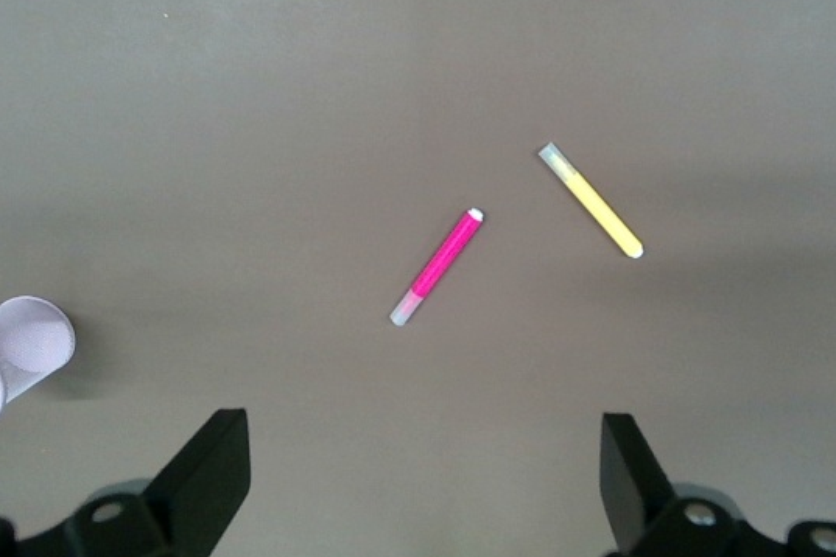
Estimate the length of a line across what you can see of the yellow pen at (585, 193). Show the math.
Real size: about 13.3 cm
Edges: (544, 146), (639, 255)
Apparent size = sqrt((639 - 544)^2 + (255 - 146)^2) = 145 px
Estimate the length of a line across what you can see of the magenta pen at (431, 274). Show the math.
Real size: about 13.8 cm
Edges: (395, 323), (480, 210)
Apparent size = sqrt((480 - 395)^2 + (323 - 210)^2) = 141 px
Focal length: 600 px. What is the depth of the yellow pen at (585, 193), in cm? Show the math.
Depth = focal length * real size / apparent size = 600 * 13.3 / 145 = 55.0 cm
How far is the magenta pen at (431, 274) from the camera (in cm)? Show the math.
Depth = focal length * real size / apparent size = 600 * 13.8 / 141 = 58.7 cm
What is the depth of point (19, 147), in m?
0.55
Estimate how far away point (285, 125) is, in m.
0.54
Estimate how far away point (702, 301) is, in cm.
56.6
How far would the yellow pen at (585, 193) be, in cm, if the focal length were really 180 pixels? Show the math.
Depth = focal length * real size / apparent size = 180 * 13.3 / 145 = 16.5 cm
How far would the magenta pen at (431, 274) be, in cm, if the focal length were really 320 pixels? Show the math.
Depth = focal length * real size / apparent size = 320 * 13.8 / 141 = 31.3 cm
